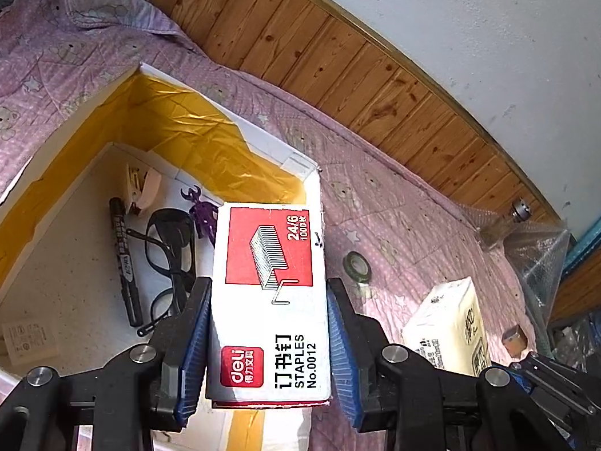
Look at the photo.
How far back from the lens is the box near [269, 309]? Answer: About 0.105 metres.
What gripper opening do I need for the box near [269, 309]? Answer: About 0.036 metres.
